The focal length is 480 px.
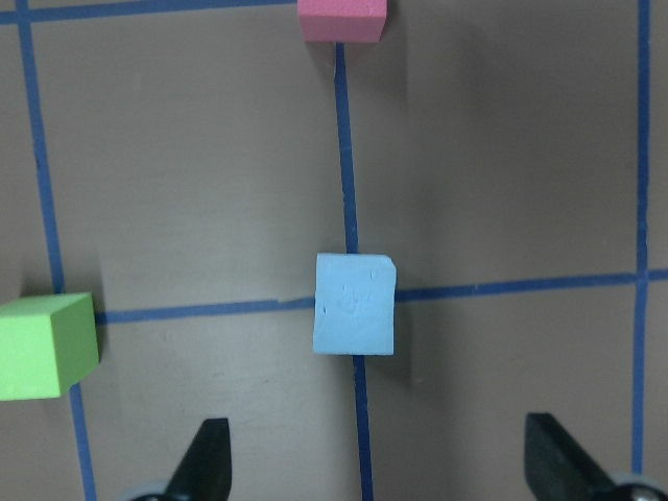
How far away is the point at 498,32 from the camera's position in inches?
13.86

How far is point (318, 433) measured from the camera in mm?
396

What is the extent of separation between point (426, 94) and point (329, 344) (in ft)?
0.644

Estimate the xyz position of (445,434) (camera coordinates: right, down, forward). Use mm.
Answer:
(89, 150, 399)

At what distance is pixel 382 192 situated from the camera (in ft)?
1.213

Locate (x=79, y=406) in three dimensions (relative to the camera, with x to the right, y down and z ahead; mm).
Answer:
(-206, 123, 387)

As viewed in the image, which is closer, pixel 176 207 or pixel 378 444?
pixel 176 207

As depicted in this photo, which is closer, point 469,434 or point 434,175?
point 434,175

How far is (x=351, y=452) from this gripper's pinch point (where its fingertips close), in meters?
0.263

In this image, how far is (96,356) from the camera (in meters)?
0.378

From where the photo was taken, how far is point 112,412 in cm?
39.0

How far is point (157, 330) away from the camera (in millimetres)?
382

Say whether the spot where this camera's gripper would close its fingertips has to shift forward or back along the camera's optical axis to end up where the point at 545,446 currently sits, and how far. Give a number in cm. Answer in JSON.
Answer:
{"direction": "back", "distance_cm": 3.0}

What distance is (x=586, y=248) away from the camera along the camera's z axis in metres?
0.379

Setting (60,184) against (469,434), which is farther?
(469,434)

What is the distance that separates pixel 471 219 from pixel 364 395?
163 mm

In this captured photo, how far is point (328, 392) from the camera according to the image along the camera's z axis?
39.0 cm

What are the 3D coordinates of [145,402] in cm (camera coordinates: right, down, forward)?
(-15.4, 12.1, 39.0)

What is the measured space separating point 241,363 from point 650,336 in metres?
0.328

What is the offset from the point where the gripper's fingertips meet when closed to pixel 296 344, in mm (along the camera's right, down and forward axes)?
(-44, 16, 224)

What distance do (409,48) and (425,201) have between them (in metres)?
0.112

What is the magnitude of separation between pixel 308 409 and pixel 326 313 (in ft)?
0.330

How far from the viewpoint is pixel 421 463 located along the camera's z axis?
404 millimetres

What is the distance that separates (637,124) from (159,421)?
1.443ft

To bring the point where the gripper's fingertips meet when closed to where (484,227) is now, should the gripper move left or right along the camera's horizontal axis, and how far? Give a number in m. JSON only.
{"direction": "right", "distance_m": 0.102}
